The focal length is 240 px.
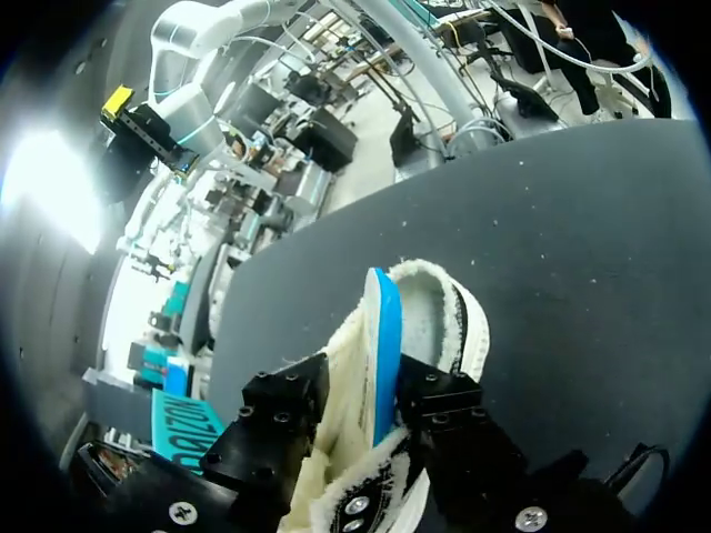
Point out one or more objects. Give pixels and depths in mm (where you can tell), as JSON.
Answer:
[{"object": "blue insole", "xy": [383, 332], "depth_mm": 93}, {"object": "shoe", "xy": [439, 315]}]

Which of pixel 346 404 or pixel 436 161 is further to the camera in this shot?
pixel 436 161

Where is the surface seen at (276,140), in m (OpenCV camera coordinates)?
(-0.822, -1.280, 1.896)

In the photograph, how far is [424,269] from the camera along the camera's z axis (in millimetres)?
135

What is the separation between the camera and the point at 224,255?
110.8cm

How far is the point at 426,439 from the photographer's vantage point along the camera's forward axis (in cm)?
5.9

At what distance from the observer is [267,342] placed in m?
0.32

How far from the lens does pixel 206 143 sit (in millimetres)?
323

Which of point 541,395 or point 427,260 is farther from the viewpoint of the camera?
point 427,260

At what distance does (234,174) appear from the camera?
1.81 m

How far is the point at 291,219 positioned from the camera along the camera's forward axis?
7.136 feet

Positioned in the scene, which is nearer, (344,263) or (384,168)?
(344,263)

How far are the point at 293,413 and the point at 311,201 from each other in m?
1.93

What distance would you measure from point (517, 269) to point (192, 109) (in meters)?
0.51

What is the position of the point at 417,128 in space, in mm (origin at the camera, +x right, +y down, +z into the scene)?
(280, -733, 1002)

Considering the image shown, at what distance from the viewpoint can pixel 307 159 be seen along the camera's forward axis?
1.98m

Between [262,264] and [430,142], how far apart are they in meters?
0.88

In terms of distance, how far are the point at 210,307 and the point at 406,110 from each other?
4.404ft
